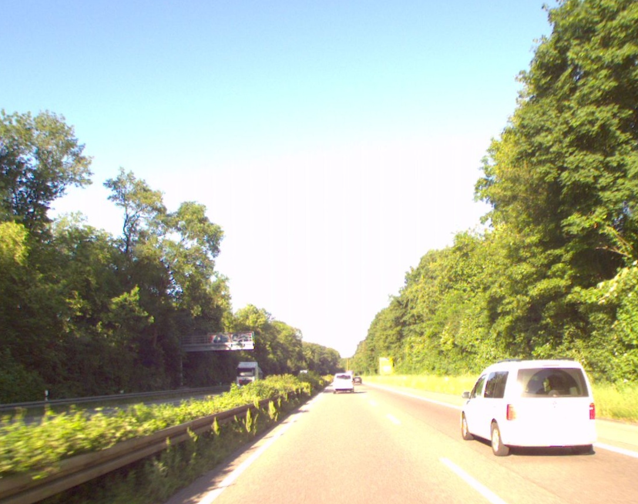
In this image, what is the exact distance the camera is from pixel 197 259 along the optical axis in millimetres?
62123

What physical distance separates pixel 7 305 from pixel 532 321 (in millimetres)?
33310

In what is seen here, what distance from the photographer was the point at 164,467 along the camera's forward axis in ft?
22.6

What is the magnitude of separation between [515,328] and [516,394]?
2916 cm

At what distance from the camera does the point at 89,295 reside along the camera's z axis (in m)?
50.7

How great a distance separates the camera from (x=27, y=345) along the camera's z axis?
36439 mm

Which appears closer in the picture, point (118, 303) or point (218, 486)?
point (218, 486)

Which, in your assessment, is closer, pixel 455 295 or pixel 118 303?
pixel 118 303

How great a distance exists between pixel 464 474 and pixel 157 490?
4.40m

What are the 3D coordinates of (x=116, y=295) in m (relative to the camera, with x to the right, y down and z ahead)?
(-19.30, 4.37, 55.17)

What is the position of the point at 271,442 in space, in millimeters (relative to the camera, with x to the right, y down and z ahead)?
(-1090, 4341, 12662)

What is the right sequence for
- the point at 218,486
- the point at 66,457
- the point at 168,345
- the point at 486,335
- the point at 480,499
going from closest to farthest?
the point at 66,457 → the point at 480,499 → the point at 218,486 → the point at 486,335 → the point at 168,345

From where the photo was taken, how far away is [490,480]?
7.53 metres

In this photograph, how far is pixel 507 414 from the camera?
9502 millimetres

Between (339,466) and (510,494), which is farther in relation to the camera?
(339,466)

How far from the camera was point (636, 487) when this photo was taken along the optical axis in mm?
6859

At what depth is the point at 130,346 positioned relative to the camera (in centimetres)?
5933

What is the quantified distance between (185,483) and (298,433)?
23.5 ft

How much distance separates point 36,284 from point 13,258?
288 cm

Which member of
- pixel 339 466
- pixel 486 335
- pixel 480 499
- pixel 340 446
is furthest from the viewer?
pixel 486 335

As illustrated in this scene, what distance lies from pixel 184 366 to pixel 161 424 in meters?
67.7

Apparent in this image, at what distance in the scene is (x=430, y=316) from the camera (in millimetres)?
67877

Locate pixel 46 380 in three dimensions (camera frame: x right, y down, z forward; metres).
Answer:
(-18.26, 8.60, 37.75)
